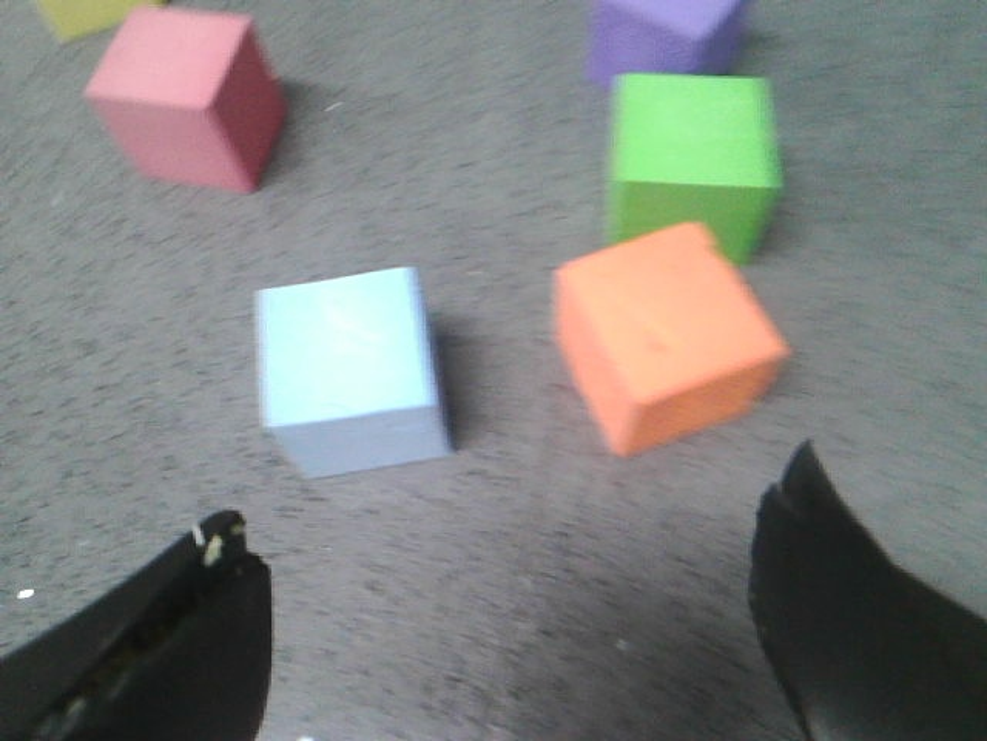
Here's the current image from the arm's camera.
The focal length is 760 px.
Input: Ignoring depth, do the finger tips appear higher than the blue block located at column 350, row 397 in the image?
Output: Nope.
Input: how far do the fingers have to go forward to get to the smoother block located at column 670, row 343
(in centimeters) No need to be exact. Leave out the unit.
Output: 16
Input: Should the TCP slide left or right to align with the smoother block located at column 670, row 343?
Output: right
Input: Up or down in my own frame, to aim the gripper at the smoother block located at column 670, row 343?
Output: down
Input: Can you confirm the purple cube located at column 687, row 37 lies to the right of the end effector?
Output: Yep.
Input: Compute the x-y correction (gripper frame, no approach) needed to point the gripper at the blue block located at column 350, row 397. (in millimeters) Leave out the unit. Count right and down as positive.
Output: -53, 40
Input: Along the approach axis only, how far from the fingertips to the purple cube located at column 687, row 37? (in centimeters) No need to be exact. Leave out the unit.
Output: 28
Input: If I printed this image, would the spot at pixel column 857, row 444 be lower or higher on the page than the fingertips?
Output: Higher.
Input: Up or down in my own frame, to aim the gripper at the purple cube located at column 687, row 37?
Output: up
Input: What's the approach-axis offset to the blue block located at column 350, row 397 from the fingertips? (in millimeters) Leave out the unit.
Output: 151
